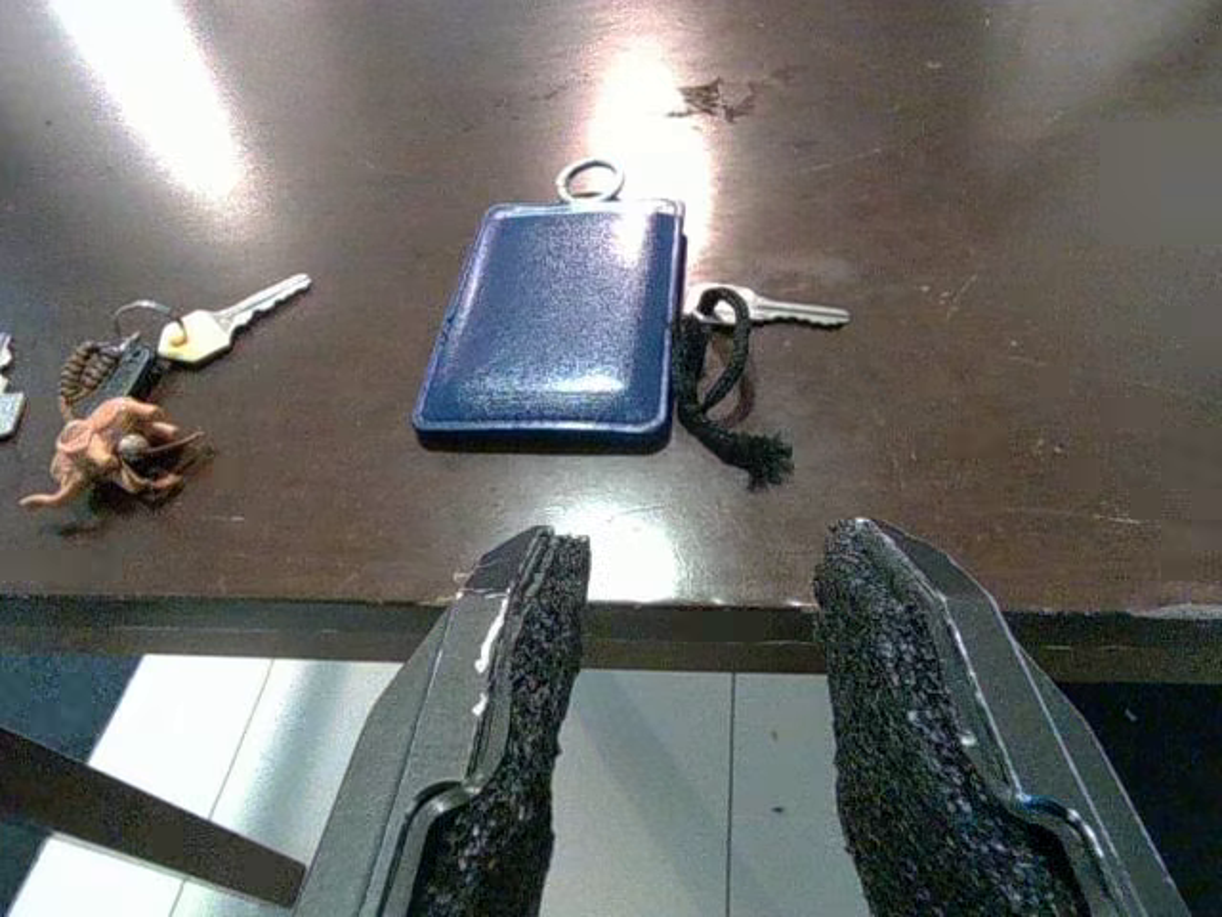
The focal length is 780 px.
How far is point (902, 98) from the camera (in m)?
0.30
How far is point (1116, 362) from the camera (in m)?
0.21
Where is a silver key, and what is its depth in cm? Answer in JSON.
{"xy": [201, 335], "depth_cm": 24.6}
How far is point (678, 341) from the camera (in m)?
0.22
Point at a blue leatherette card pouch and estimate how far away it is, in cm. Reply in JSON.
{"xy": [554, 342], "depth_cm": 22.2}
